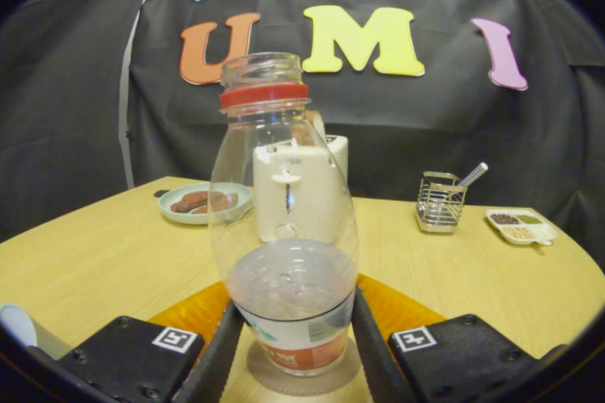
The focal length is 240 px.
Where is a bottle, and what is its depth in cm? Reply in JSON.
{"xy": [284, 237], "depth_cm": 8.1}
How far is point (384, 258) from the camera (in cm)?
30.1
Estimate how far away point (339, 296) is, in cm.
9.0
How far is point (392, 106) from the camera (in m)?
0.549
